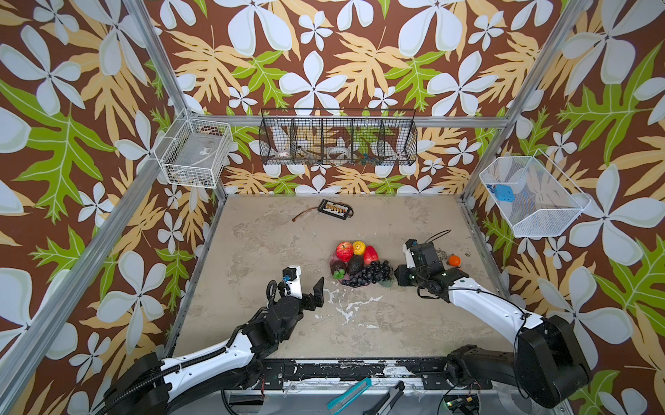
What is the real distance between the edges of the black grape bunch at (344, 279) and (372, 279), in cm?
10.0
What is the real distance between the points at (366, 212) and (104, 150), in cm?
91.0
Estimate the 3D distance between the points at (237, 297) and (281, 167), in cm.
57.6
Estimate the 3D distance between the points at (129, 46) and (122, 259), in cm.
57.3
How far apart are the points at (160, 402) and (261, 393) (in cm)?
37.4
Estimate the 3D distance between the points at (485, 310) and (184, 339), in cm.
88.6
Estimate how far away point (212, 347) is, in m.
0.53
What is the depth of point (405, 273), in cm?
79.1
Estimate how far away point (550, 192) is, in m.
0.77
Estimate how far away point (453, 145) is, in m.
1.04
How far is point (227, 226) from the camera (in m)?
1.11
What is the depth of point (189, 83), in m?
0.85
